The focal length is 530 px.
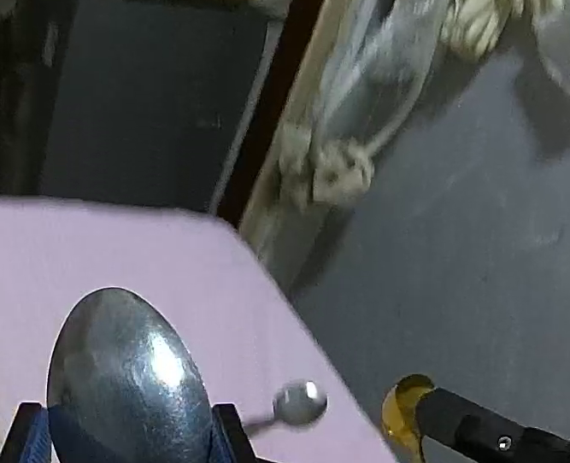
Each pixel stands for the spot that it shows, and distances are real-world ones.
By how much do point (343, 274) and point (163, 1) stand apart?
685mm

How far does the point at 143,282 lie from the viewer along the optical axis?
40.3 cm

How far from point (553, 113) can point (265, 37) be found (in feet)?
2.53

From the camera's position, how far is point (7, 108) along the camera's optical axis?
131.5 cm

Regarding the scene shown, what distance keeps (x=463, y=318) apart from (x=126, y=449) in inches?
30.62

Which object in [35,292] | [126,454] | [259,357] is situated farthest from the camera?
[259,357]

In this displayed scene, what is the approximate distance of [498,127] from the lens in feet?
2.51

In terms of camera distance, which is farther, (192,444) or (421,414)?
(421,414)

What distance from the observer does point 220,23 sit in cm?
115.3

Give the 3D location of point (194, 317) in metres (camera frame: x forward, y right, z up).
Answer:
(0.396, -0.069, -0.066)

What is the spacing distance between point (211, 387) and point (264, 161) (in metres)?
0.70

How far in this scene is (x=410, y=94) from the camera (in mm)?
843

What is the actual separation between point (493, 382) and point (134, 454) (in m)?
0.76

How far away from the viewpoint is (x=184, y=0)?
1121mm

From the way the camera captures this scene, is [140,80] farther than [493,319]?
Yes

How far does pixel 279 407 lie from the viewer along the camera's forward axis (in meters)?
0.35

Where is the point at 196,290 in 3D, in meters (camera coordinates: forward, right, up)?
(0.427, -0.072, -0.049)

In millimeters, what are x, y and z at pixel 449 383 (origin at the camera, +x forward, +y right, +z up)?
(813, 280, -235)

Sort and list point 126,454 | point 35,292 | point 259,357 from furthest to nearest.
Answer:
1. point 259,357
2. point 35,292
3. point 126,454

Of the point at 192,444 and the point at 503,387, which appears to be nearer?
the point at 192,444

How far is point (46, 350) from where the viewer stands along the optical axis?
298 millimetres

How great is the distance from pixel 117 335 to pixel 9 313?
9.33 inches

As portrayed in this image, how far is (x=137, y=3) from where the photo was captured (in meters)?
1.00
